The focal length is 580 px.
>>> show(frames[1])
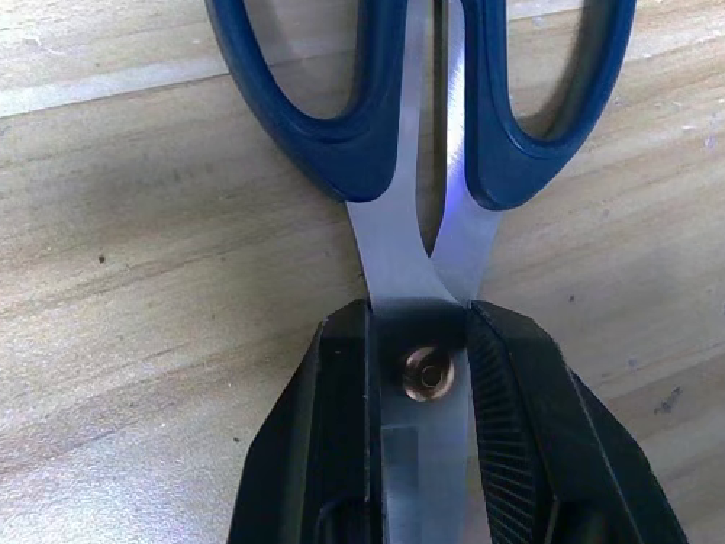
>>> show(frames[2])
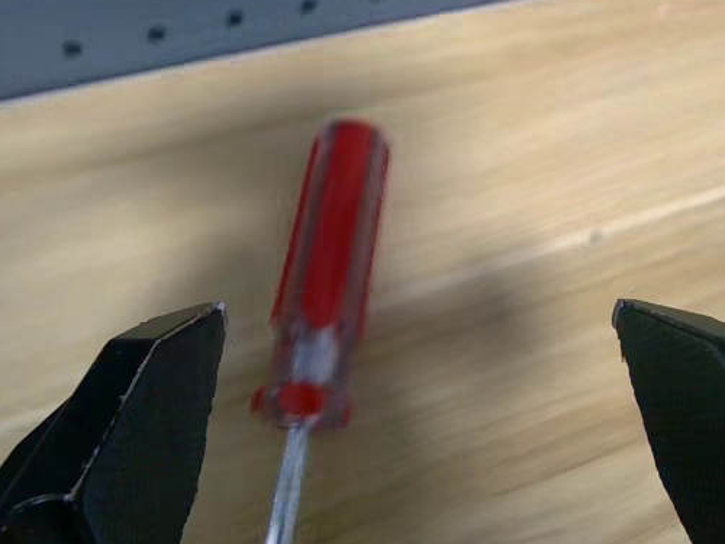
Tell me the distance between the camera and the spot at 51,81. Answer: 19.1 centimetres
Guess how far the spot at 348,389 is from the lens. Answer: 15.1 centimetres
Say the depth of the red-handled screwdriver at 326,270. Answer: 14.3 centimetres
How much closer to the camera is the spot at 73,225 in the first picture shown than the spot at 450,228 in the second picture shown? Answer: 8.4 centimetres
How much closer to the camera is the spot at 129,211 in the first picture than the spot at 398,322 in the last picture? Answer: 6.6 centimetres
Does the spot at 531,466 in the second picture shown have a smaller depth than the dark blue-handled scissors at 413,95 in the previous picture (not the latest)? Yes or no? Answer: no
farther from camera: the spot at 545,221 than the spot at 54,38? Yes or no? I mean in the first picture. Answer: yes
